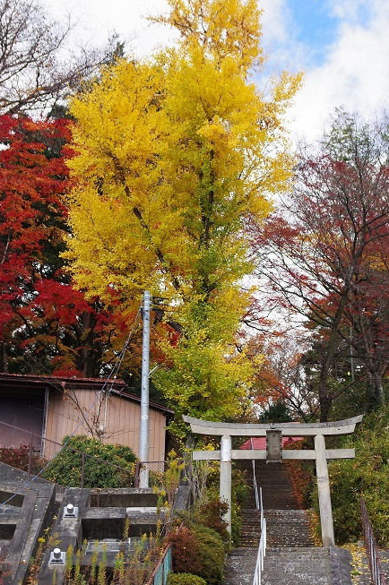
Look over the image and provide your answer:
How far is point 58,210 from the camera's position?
28071 millimetres

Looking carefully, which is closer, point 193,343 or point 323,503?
point 323,503

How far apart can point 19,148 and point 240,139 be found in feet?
36.9

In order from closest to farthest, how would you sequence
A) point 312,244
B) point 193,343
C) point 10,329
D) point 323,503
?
point 323,503 < point 193,343 < point 312,244 < point 10,329

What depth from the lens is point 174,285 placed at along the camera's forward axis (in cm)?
2101

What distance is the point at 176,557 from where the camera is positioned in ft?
43.3

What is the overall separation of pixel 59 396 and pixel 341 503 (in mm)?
9990

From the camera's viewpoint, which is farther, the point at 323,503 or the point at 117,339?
the point at 117,339

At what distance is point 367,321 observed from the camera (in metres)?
24.2

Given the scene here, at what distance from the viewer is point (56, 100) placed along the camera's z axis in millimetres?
31032

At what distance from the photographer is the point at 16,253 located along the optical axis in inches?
1092

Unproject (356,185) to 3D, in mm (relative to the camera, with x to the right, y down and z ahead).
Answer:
(5103, -3359, 22264)

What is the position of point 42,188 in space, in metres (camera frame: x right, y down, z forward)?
(-5.91, -4.04, 27.72)

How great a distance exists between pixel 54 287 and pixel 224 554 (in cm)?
1370

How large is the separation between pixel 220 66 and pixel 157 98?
4.55 m

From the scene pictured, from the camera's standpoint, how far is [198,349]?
63.5 feet

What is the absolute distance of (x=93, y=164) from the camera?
21354mm

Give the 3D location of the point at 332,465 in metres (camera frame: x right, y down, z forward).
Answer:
(3.62, 4.55, 18.33)

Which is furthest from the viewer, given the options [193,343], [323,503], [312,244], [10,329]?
[10,329]

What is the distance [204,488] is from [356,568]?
4.36 meters

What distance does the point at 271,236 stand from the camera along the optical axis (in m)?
24.1

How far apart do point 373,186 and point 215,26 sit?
711cm
